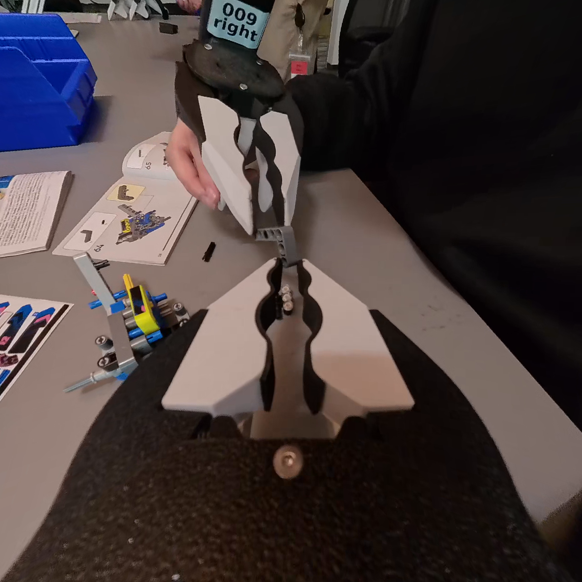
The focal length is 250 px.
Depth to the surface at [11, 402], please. 15.6 centimetres
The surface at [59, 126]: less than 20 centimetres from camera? No
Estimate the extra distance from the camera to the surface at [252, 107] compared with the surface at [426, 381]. 12.4 centimetres
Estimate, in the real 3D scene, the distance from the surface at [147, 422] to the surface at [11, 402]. 17.2 centimetres
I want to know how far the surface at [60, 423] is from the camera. 15.0 centimetres
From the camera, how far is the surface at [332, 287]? 11.0 centimetres
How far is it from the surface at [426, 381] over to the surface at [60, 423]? 20.0 centimetres
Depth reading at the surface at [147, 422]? 6.1 centimetres
